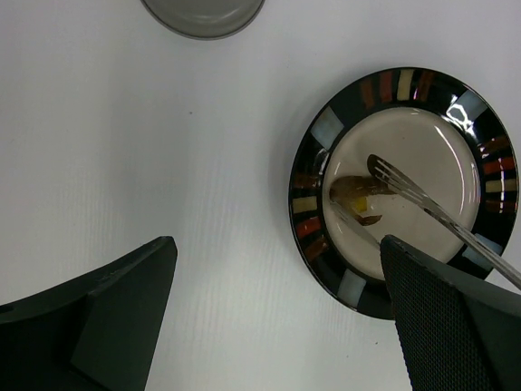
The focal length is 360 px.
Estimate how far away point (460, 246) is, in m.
0.338
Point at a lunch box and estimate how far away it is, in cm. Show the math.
Location: (200, 4)
Edge pixels: (148, 10), (259, 10)
Apparent size = 259 - 148 = 111 px
Physical size ≈ 8.9 cm
Depth = focal length * physical size / apparent size = 360 * 8.9 / 111 = 28.9 cm
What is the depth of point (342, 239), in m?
0.315
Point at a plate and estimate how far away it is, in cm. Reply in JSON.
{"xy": [309, 208], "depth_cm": 29.9}
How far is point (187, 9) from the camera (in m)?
0.270
